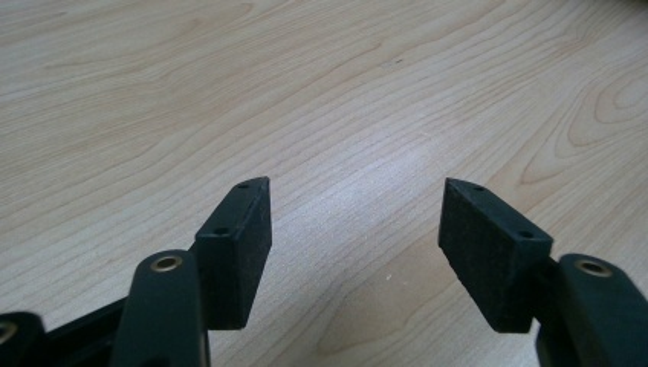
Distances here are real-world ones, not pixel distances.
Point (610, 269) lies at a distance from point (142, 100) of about 8.5 in.
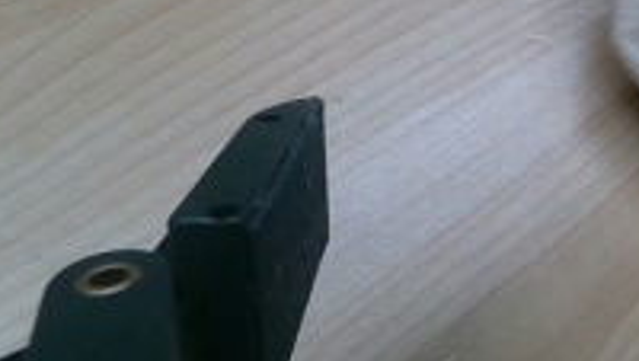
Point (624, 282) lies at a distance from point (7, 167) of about 5.4 in.
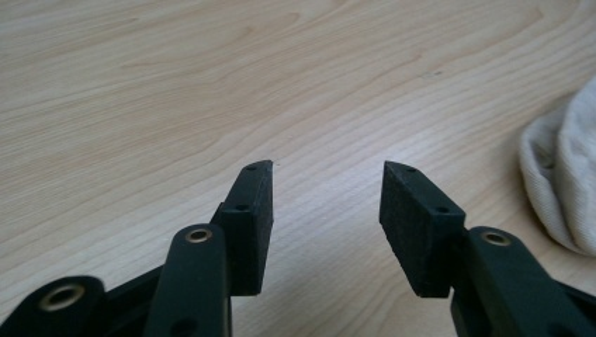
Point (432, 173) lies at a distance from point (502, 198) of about 1.5 in.
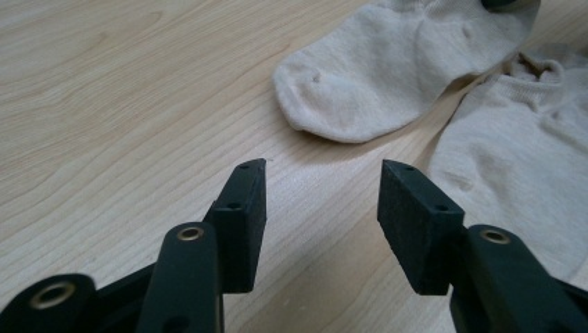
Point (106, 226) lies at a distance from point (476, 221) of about 6.9 in.
